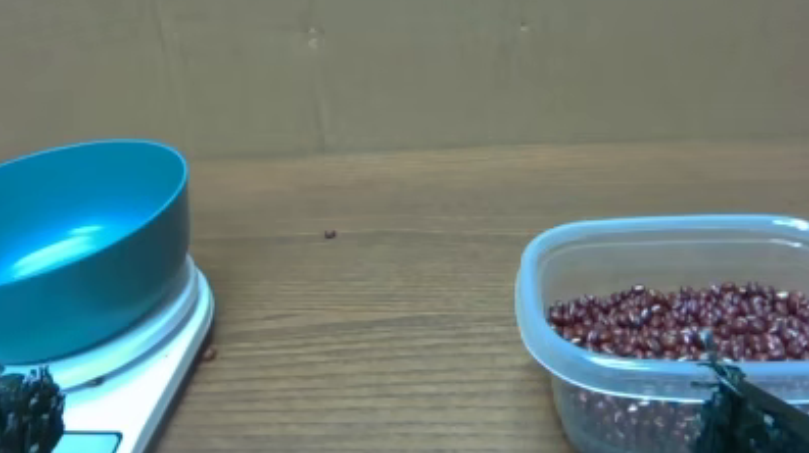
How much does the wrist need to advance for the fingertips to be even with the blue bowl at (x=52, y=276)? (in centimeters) Ignoring sideways offset, the blue bowl at (x=52, y=276) is ahead of the fingertips along the tool axis by 18.5 cm.
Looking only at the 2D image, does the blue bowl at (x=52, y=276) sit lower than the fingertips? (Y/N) N.
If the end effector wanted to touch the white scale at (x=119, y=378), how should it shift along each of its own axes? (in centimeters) Using the gripper's own axes, the move from the fingertips to the white scale at (x=119, y=378) is 14.1 cm left, 17.5 cm down and 19.8 cm forward.
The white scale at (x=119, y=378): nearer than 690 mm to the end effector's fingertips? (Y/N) Y
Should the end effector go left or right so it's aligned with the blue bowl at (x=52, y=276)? To bring the tool in line with the blue bowl at (x=52, y=276), nudge it left.
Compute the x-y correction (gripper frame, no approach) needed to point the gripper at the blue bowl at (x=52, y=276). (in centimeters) The alignment correction needed for the blue bowl at (x=52, y=276) in the tool frame is 15.5 cm left and 10.2 cm down.
